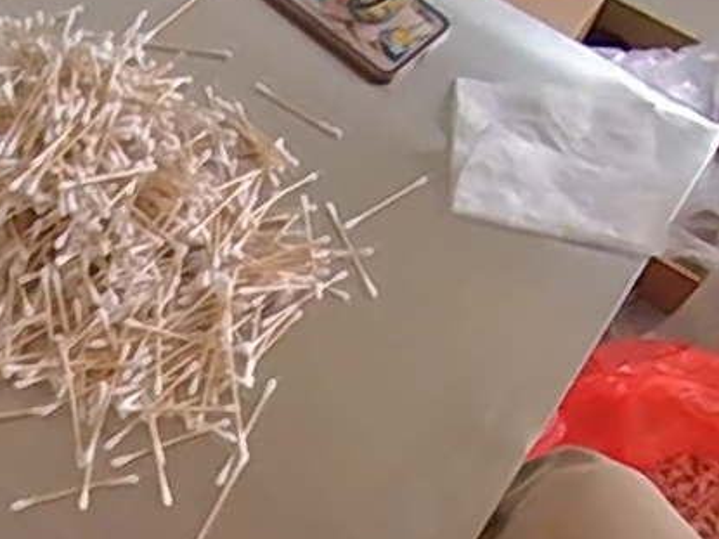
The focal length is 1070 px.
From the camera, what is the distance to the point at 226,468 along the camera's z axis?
0.60 metres

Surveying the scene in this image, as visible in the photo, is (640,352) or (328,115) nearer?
(328,115)

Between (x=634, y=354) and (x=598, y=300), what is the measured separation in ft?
1.49

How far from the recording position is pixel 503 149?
0.72 metres

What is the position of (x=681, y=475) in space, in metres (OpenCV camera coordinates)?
(0.315, 0.202, 1.098)

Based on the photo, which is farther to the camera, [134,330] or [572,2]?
[572,2]

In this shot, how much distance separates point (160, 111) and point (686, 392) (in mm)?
622

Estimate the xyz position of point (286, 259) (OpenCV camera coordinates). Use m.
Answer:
(-0.045, -0.007, 0.658)

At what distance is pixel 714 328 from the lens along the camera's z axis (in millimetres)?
1242

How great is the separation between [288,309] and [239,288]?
0.132 feet

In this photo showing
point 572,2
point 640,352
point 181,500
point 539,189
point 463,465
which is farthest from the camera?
point 572,2

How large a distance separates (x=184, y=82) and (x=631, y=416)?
592 millimetres

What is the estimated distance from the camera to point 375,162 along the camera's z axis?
722 mm

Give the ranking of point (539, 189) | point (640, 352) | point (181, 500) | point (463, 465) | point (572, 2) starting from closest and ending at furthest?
point (181, 500), point (463, 465), point (539, 189), point (640, 352), point (572, 2)

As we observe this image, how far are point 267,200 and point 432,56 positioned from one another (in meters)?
0.17

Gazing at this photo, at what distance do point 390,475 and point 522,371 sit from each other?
109 millimetres

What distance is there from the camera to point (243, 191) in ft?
2.21

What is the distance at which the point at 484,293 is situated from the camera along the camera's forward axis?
2.273 ft

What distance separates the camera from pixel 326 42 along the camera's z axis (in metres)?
0.75

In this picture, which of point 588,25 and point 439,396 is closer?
point 439,396

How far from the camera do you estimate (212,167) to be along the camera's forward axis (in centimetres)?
67.2

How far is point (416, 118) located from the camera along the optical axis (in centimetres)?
73.6

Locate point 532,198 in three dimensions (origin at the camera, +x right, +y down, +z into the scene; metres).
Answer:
(0.113, -0.047, 0.715)
